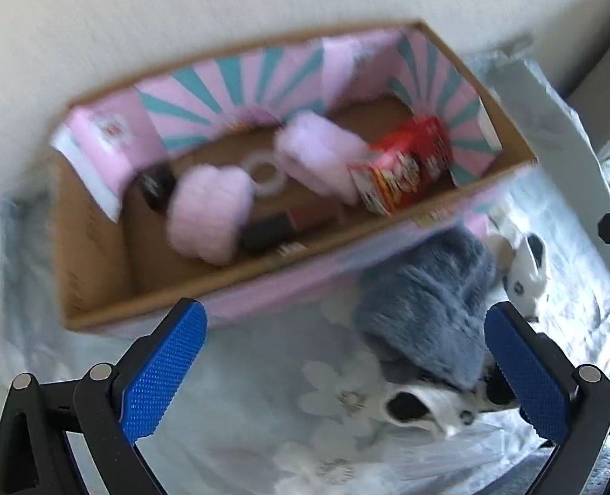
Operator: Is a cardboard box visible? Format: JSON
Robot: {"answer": true}
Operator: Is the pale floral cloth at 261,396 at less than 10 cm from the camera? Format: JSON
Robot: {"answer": false}
